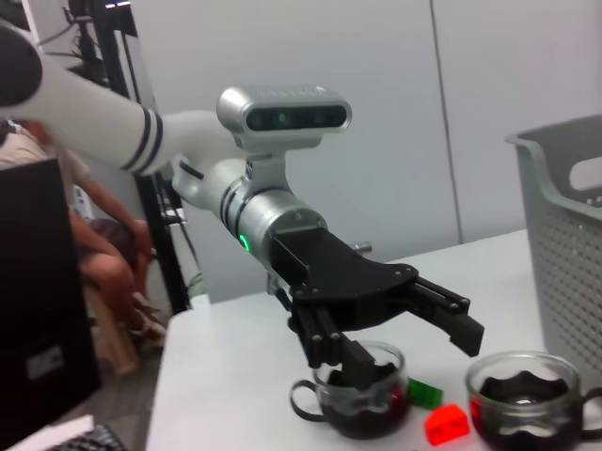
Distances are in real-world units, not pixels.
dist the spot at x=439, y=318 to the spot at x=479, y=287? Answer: About 0.284 meters apart.
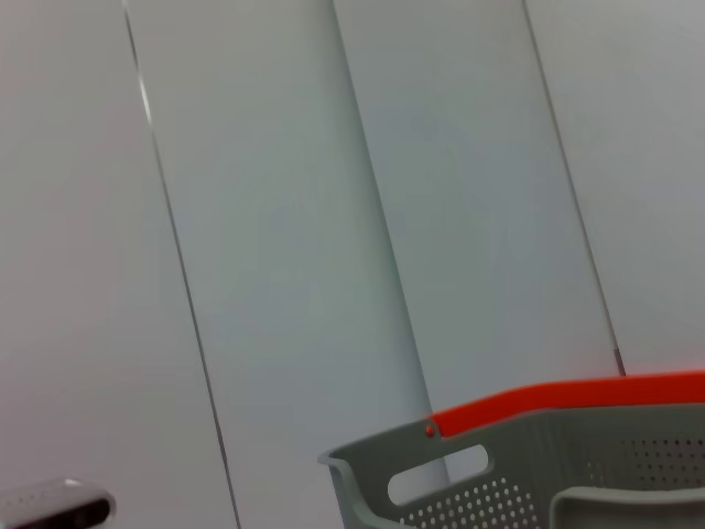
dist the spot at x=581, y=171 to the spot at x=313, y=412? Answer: About 0.502 meters apart.
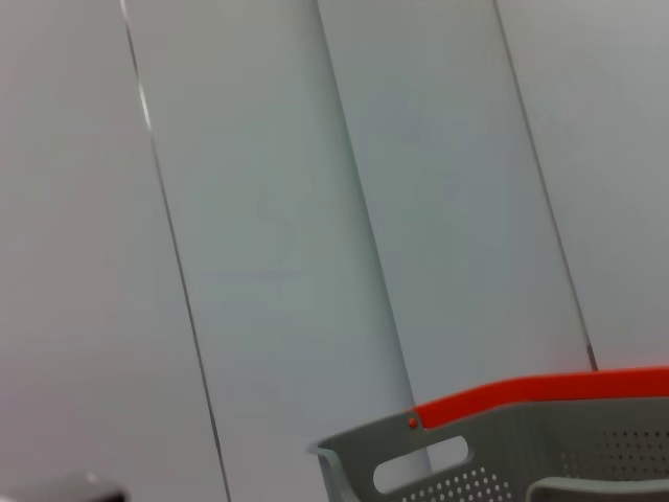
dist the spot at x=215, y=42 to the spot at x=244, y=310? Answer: About 0.392 meters apart.
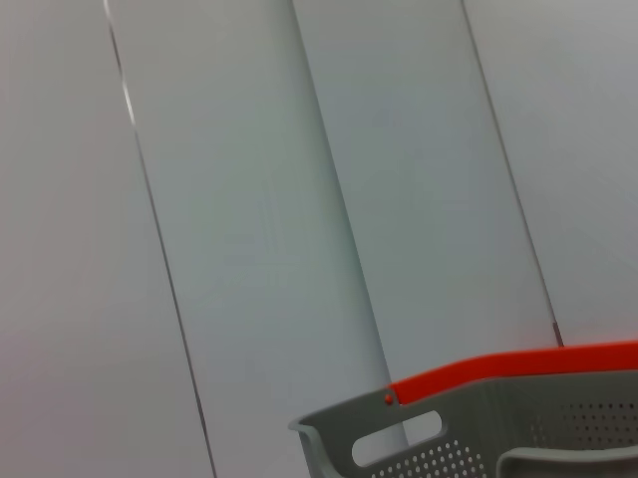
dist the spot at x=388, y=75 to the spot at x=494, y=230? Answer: About 0.245 meters apart.
